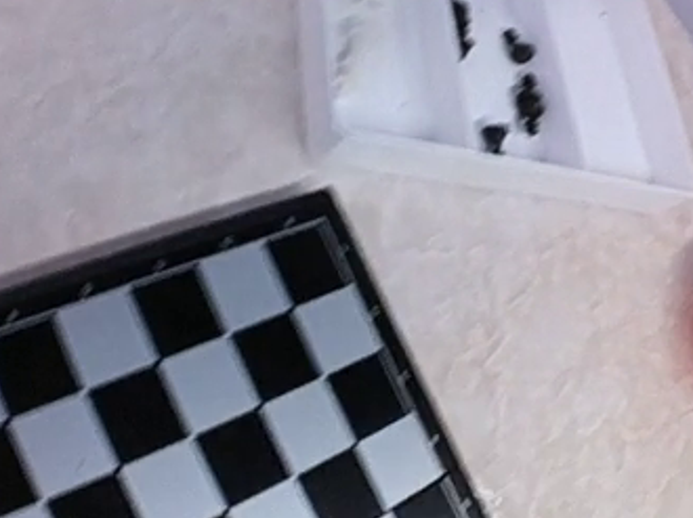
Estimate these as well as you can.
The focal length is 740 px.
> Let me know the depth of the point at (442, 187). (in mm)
395mm.
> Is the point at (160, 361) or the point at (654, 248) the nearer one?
The point at (160, 361).
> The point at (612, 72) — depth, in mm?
506mm.
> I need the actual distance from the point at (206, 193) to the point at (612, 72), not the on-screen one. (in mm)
327mm.
